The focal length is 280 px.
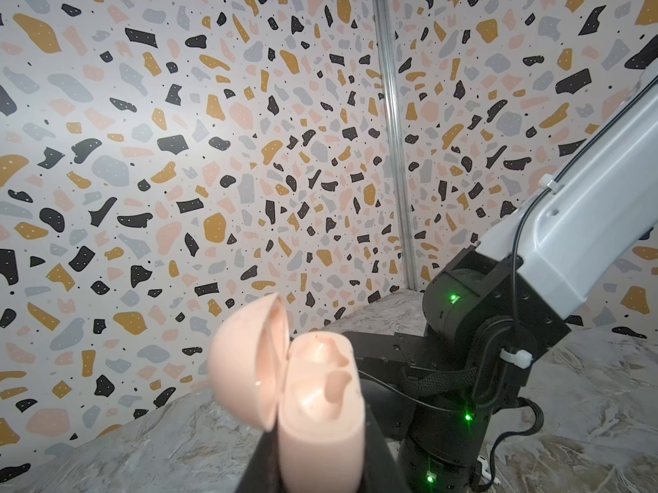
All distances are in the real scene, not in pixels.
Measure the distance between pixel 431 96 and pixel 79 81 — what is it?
838 millimetres

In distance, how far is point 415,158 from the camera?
0.94 m

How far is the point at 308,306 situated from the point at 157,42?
665 millimetres

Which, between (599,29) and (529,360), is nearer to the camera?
(529,360)

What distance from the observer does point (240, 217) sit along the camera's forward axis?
2.272 feet

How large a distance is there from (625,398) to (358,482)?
1.928ft

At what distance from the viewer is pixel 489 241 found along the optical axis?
8.61 inches

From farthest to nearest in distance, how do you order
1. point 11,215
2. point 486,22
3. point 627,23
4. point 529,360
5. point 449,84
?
point 449,84 → point 486,22 → point 627,23 → point 11,215 → point 529,360

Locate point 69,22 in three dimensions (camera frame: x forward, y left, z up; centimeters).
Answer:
(49.3, 45.2, 36.5)

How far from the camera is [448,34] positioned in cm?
78.8

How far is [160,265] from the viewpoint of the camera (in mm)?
594

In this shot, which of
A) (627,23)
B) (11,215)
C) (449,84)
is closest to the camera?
(11,215)

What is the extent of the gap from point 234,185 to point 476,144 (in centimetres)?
65.2

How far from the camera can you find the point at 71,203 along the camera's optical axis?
500mm

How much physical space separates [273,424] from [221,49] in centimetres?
77.3

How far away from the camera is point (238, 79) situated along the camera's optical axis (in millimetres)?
672

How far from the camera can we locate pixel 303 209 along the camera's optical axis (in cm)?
79.4

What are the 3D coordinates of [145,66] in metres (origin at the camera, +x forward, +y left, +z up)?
(0.561, 0.366, 0.331)

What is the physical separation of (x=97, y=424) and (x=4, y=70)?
1.995 ft

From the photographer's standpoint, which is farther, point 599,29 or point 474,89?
point 474,89

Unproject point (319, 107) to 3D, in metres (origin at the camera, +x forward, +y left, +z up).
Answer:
(0.805, 0.029, 0.361)

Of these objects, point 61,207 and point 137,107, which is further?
point 137,107

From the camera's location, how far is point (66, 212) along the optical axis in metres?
0.50
